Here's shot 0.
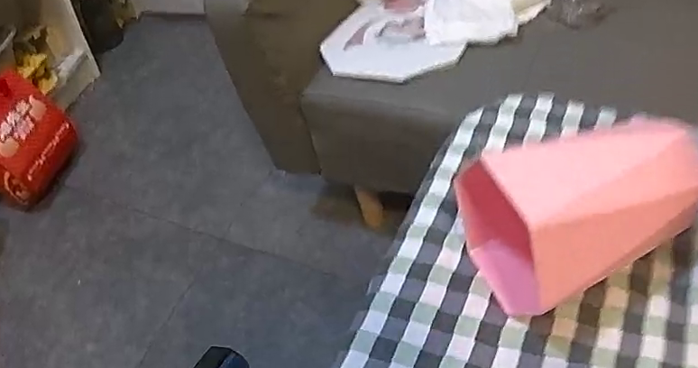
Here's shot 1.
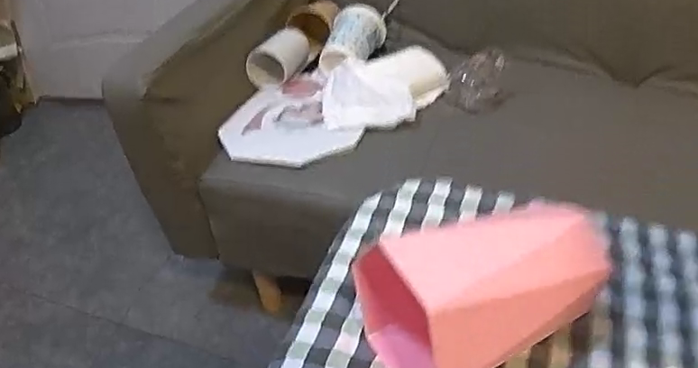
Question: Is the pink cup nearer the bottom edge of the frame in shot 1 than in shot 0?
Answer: yes

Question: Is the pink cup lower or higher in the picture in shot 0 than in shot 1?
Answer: higher

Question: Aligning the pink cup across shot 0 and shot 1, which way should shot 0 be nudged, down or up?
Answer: down

